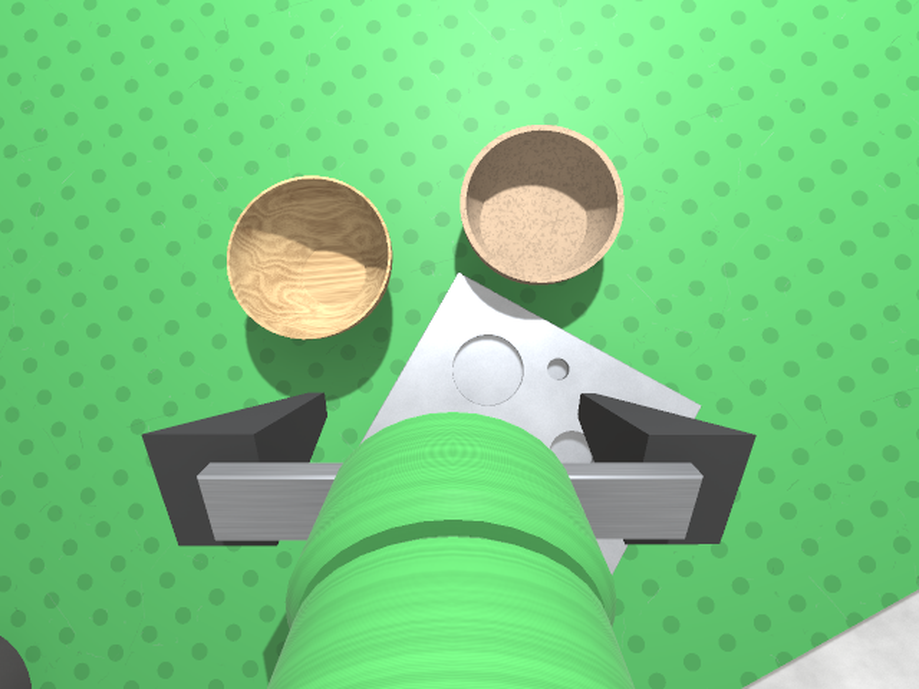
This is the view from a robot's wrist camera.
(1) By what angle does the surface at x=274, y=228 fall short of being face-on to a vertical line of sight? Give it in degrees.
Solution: 58
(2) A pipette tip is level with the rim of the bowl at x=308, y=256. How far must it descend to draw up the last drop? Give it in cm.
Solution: 4
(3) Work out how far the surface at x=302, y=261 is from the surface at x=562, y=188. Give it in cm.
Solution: 17
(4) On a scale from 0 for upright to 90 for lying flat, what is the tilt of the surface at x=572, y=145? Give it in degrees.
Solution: 8
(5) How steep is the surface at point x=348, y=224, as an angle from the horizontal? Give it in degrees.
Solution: 47
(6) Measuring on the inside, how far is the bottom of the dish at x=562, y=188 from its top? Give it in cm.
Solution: 3
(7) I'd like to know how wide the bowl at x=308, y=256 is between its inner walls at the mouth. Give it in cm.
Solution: 9
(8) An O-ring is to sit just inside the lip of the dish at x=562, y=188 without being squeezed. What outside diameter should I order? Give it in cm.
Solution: 8
